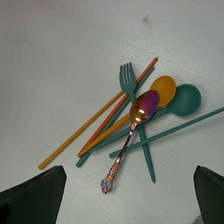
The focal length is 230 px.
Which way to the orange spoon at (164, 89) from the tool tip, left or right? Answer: right
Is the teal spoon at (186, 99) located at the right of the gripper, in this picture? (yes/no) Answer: yes
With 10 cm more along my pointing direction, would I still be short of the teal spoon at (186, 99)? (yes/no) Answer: yes
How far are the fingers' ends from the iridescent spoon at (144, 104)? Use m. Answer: 0.176 m
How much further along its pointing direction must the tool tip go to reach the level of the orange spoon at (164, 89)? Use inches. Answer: 6.7 in
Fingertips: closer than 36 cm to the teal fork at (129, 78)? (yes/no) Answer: yes
